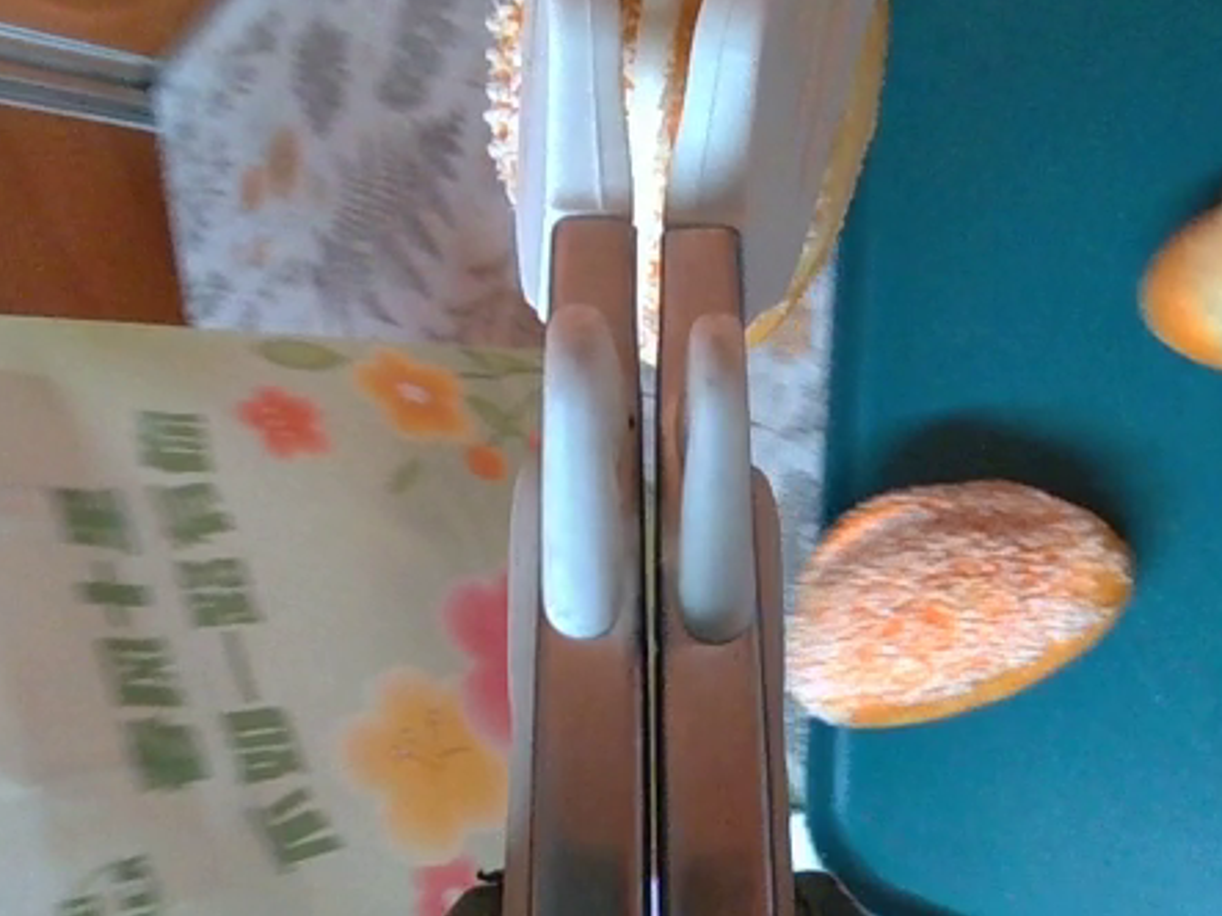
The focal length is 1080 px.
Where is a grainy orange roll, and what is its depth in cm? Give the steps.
Position in the image: (944, 597)
Opposite edges: (939, 485), (971, 706)
Apparent span = √((971 - 939)² + (706 - 485)²) = 223 px
Real span ≈ 6.3 cm
Depth = focal length · real span / apparent span = 1080 · 6.3 / 223 = 30.5 cm
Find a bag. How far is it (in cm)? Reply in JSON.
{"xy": [150, 602], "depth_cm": 27.8}
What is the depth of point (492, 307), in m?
0.491
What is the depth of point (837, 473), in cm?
35.8
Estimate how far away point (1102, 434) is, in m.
0.297
